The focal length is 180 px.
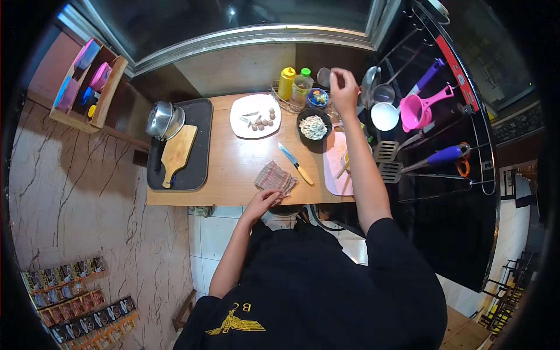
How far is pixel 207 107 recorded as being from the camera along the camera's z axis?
757 millimetres

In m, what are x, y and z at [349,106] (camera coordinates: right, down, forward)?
(0.164, -0.176, 0.359)

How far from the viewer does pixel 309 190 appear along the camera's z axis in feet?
2.371

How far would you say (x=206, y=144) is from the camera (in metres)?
0.733

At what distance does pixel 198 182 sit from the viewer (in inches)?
28.28

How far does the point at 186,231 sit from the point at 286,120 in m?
1.253

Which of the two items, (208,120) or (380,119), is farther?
(208,120)

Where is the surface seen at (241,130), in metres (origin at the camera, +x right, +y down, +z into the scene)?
(-0.155, -0.231, 0.745)

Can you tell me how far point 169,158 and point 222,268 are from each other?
57.0 cm

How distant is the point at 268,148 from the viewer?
2.452ft

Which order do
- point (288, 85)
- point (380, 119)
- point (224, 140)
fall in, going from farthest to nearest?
point (224, 140), point (288, 85), point (380, 119)

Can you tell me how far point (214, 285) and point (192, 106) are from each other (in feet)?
2.611

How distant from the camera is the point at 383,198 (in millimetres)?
338

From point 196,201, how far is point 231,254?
0.389 metres

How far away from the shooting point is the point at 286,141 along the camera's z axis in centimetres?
75.2

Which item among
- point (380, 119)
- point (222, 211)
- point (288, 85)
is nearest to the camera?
point (380, 119)

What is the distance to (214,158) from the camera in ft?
2.405

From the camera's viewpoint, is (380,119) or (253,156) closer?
(380,119)

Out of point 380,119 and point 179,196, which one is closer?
point 380,119

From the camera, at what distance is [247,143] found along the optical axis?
29.33 inches

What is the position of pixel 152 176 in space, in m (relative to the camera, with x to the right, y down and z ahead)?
(-0.612, -0.034, 0.719)

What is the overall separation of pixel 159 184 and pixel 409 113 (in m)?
0.985

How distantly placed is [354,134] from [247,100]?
567 millimetres
